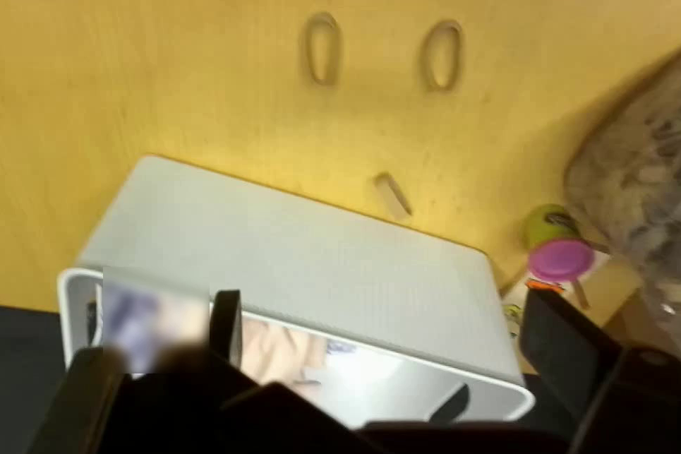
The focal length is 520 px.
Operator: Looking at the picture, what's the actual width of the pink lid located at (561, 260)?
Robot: The width of the pink lid located at (561, 260) is 54 mm.
